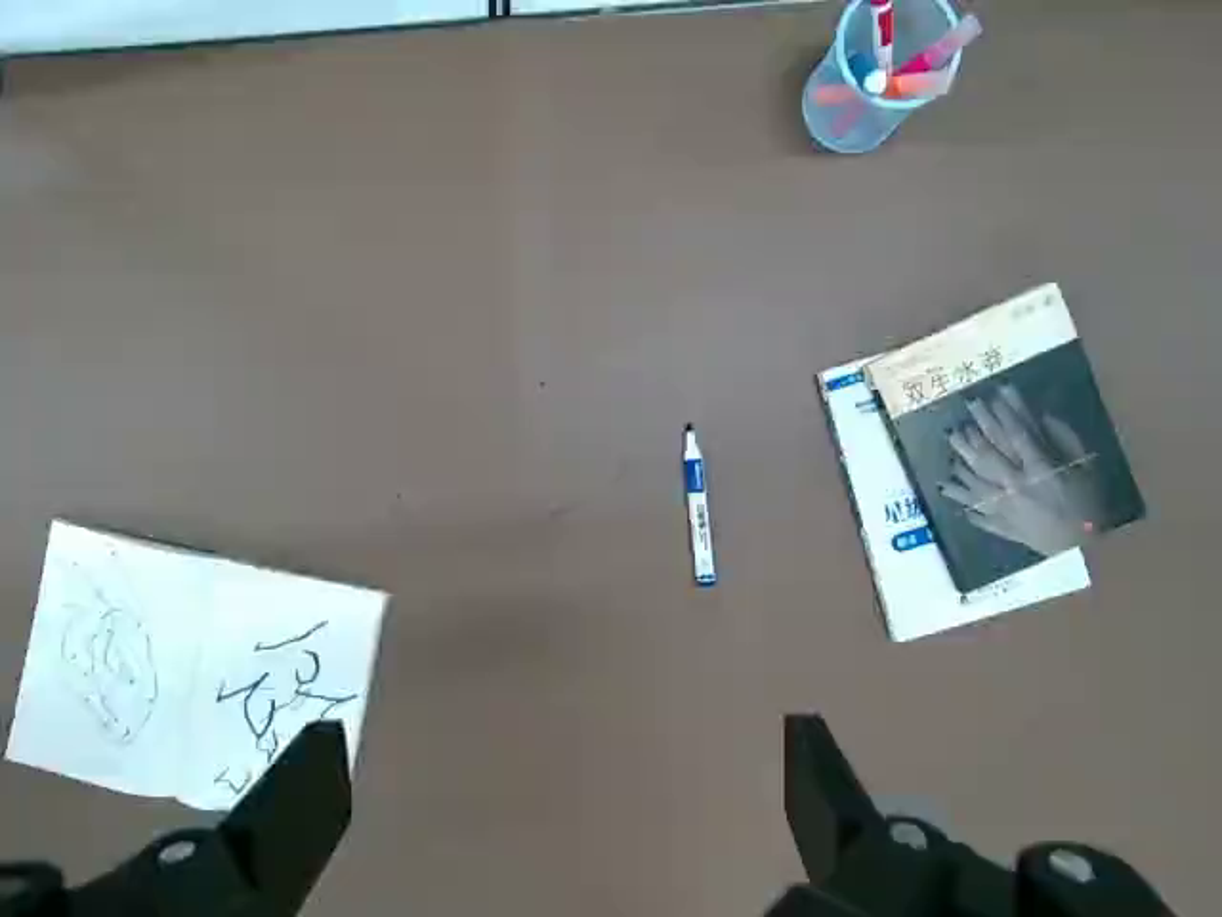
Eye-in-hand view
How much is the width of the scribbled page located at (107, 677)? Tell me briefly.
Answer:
That'd be about 5.7 inches.
